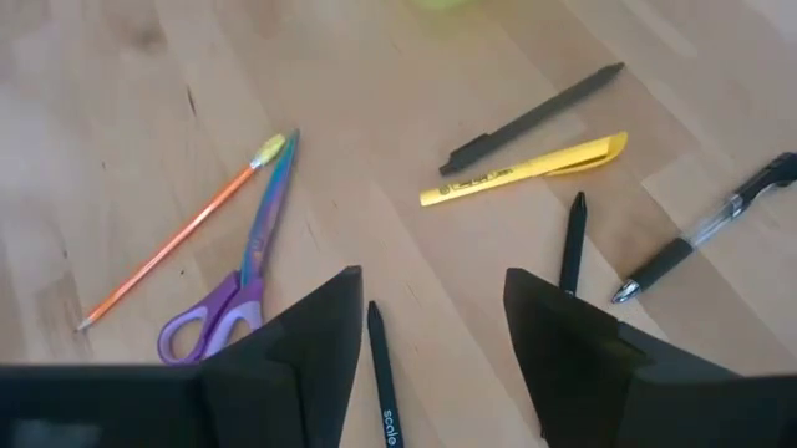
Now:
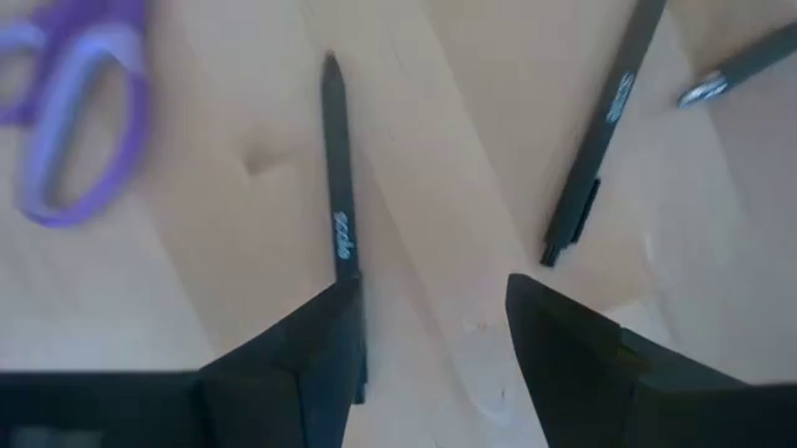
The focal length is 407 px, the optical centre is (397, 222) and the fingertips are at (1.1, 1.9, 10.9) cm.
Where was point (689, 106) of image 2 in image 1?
[620, 302]
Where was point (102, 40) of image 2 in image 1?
[237, 310]
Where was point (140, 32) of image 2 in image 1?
[259, 301]
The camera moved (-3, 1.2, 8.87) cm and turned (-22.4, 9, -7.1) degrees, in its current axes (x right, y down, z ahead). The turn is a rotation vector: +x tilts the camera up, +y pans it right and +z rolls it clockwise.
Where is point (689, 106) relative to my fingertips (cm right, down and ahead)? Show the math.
Same point in image 1: (620, 302)
Lens distortion: small
With the camera's turn undone = (620, 302) rotated by (22.4, -9, 7.1) degrees = (540, 162)
Shift in x = 540 - 689 = -149 px
Pixels from centre = 540 - 397 = 143 px
Depth = (focal length · move right - pixels from centre · move ahead) / shift = (407 · (-3) - 143 · 8.87) / (-149) = (-1221 - 1268.41) / (-149) = -2489.41 / (-149) = 16.7 cm
Right of the camera = (x - centre x) · depth / focal length = (689 - 397) · 16.7 / 407 = 12.0 cm
Down from the camera = (y - centre y) · depth / focal length = (106 - 222) · 16.7 / 407 = -4.8 cm
From the fingertips = (right, down, depth) - fingertips = (12.0, -4.8, 16.7) - (1.1, 1.9, 10.9) = (10.9, -6.7, 5.8) cm
Is that point where the fingertips would close? no
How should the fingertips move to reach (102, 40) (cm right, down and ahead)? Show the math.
Same point in image 1: (237, 310)
Lens distortion: small
With the camera's turn undone = (237, 310) rotated by (22.4, -9, 7.1) degrees = (156, 123)
Shift in y = 123 - 40 = 83 px
Pixels from centre = 123 - 222 = -99 px
Depth = (focal length · move down - pixels from centre · move ahead) / shift = (407 · 1.2 - (-99) · 8.87) / 83 = (488.4 - (-878.13)) / 83 = 1366.53 / 83 = 16.5 cm
Right of the camera ≈ -12.1 cm
Down from the camera ≈ -7.5 cm
From the fingertips = (right, down, depth) - fingertips = (-12.1, -7.5, 16.5) - (1.1, 1.9, 10.9) = (-13.2, -9.4, 5.6) cm
Is that point where the fingertips would close? no
